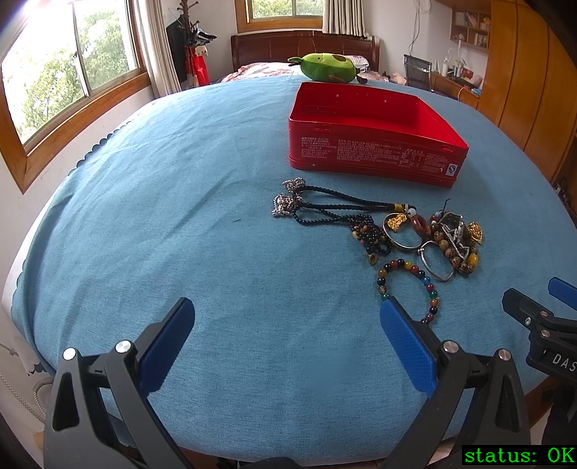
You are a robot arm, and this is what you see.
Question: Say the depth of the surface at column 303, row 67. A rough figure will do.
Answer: ~584mm.

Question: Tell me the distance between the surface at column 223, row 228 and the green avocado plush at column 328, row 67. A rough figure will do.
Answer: ~641mm.

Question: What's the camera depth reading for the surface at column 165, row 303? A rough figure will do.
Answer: ~178mm.

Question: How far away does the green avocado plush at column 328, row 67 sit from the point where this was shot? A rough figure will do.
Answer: ~557mm.

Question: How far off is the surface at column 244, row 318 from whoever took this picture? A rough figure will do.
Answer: ~171mm.

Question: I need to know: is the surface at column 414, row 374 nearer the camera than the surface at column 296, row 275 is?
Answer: Yes.

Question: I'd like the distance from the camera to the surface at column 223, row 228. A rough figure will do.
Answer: ~231mm.

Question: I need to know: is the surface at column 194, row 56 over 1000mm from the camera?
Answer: Yes.

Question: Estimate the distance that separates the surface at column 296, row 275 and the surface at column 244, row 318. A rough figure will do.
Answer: ~58mm.

